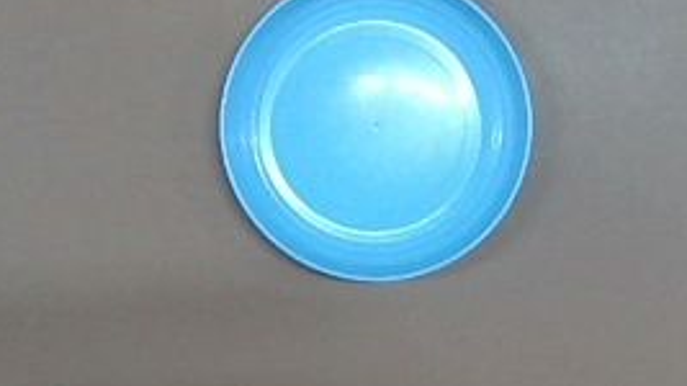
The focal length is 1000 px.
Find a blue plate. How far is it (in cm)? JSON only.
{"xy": [376, 122], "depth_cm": 65.0}
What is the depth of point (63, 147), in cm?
66.0
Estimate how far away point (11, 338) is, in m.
0.670
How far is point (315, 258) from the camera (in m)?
0.644
